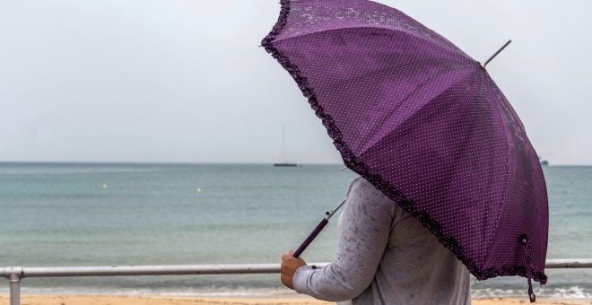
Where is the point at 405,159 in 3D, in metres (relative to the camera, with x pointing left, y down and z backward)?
(-0.29, 0.02, -1.78)

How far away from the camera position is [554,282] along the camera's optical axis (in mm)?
12125

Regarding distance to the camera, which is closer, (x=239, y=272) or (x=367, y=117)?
(x=367, y=117)

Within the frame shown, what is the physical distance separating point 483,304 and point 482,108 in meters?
7.43

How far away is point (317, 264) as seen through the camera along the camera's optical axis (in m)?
2.75

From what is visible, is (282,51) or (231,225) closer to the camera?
(282,51)

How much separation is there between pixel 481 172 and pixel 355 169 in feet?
1.27

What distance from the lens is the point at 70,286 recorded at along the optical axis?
1238 centimetres

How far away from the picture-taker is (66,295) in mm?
11422

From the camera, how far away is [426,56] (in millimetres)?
1984

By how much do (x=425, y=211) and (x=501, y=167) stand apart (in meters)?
0.32

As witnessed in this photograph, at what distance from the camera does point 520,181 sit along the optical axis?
2.02 metres

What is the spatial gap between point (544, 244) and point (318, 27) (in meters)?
0.97

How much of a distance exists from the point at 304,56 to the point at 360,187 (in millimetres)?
406

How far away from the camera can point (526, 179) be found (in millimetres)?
2062

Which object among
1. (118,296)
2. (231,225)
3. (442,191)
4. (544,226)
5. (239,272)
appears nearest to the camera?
(442,191)

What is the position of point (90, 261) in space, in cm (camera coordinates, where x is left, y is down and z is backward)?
(551, 292, -1816)

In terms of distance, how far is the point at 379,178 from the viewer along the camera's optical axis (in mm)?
1742

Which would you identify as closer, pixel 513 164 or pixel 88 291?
pixel 513 164

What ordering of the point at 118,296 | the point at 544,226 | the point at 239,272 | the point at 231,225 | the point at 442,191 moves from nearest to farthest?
the point at 442,191 < the point at 544,226 < the point at 239,272 < the point at 118,296 < the point at 231,225

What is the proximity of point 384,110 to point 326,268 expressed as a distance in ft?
1.59

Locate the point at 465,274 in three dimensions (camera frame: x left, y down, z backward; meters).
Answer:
(-0.52, 0.38, -2.08)

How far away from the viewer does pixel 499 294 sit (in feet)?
36.4
